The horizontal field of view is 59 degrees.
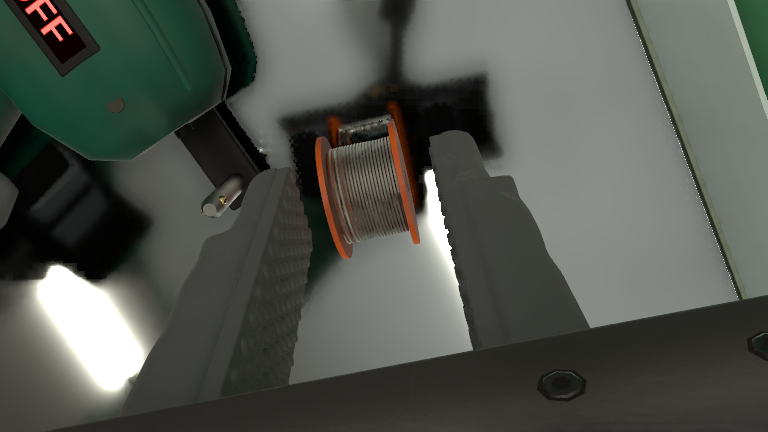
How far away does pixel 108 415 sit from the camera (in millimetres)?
240

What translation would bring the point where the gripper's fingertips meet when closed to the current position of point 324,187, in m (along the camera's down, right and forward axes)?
(-0.001, -0.012, -0.007)

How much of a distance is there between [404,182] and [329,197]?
2.1 centimetres

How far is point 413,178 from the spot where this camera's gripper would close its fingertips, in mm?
31

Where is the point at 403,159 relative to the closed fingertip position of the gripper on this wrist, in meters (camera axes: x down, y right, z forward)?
(-0.010, 0.010, 0.021)

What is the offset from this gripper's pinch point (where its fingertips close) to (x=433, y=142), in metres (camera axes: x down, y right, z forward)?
(-0.012, 0.017, -0.012)

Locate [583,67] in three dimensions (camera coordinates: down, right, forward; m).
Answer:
(-0.044, 0.059, 0.202)

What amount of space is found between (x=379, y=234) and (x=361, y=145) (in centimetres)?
2.6

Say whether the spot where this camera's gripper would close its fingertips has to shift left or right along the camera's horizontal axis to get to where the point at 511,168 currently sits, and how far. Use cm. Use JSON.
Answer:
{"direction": "right", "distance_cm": 4.4}

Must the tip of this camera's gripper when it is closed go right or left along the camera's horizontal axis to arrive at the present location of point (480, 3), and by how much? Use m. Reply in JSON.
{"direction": "right", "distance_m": 0.032}

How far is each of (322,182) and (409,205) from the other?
2.4 cm

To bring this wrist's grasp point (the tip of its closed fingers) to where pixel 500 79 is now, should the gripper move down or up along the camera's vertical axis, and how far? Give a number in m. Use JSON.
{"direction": "up", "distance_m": 0.034}

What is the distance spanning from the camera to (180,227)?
21.9cm

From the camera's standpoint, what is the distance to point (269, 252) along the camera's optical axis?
141mm

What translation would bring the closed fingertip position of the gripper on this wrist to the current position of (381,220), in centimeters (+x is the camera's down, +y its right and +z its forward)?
(0.8, 0.3, 0.0)

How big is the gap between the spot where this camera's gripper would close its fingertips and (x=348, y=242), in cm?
1.7

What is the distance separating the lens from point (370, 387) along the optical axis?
0.241 ft

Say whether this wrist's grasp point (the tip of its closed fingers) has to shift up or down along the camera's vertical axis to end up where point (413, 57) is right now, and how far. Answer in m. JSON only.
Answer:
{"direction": "up", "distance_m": 0.040}

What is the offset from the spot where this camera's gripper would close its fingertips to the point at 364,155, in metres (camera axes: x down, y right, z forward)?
(-0.010, -0.001, 0.000)

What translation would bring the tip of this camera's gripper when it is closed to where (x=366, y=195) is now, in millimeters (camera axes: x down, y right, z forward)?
(1, -1, -3)
